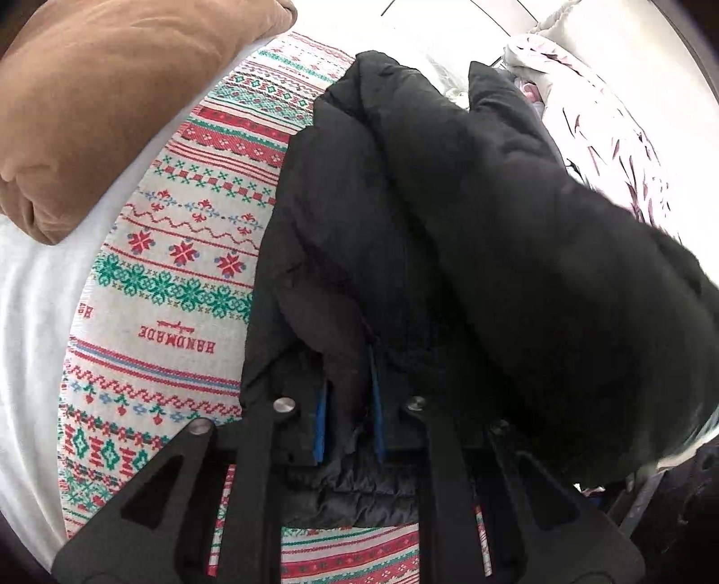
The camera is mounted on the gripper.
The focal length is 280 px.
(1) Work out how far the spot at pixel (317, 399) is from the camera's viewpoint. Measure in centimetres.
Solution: about 8.2 cm
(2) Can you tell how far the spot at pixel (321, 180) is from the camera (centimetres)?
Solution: about 12.8 cm
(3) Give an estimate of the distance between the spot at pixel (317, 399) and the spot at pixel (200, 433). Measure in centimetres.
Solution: about 3.8 cm
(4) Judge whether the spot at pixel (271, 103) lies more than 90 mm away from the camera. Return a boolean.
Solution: true
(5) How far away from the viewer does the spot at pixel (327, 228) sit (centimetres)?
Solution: about 12.0 cm
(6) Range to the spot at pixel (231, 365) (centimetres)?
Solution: about 12.4 cm
